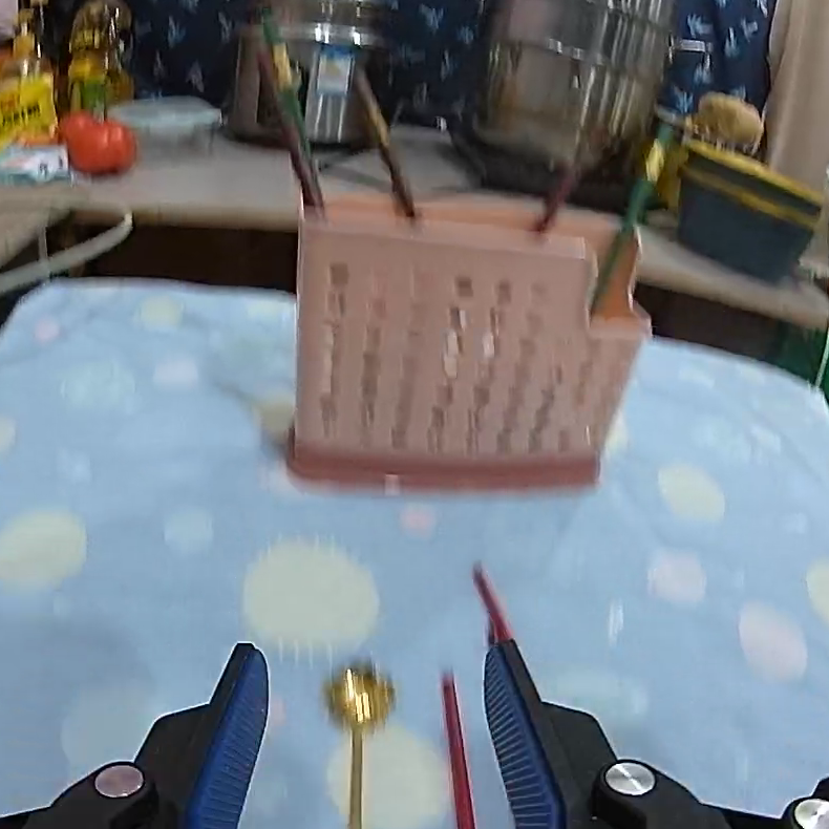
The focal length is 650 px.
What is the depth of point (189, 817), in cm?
7.2
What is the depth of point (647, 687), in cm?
26.6
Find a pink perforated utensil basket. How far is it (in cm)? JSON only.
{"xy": [451, 348], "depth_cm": 30.5}
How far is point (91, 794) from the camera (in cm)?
7.0
